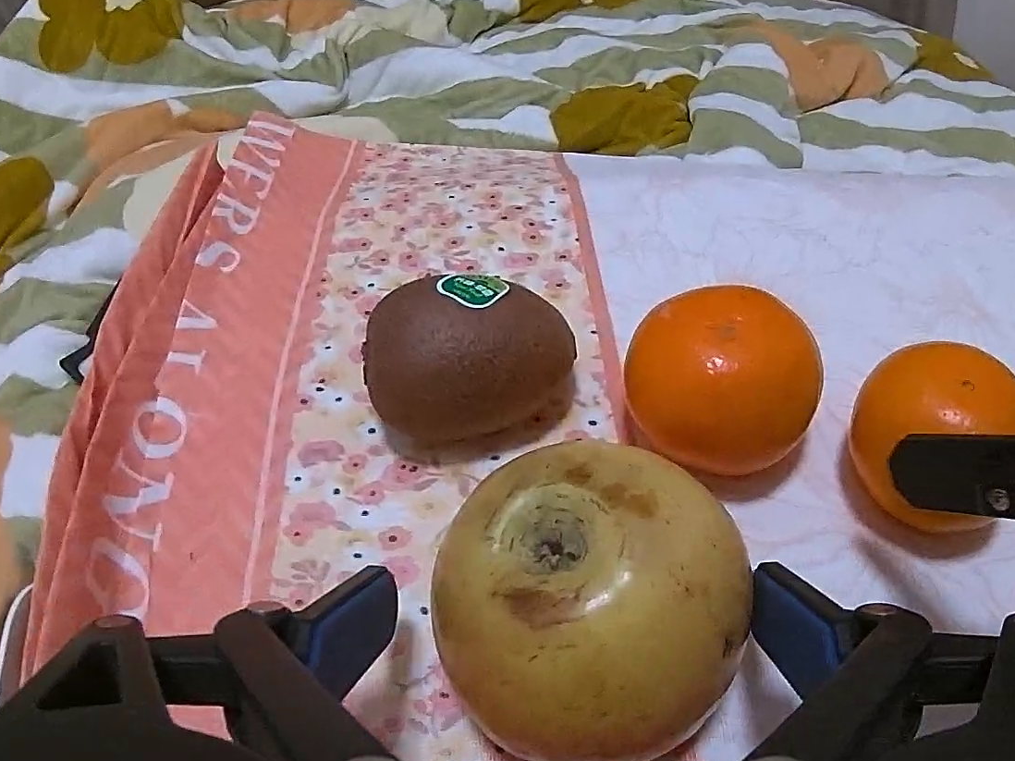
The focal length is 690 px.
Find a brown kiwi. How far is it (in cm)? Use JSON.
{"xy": [471, 362], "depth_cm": 19.0}
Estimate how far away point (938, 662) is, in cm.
8.7
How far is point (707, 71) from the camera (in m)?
0.763
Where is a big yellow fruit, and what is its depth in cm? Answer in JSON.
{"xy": [592, 607], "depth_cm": 11.5}
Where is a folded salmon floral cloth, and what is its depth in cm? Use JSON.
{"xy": [221, 377], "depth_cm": 22.5}
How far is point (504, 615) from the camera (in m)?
0.118
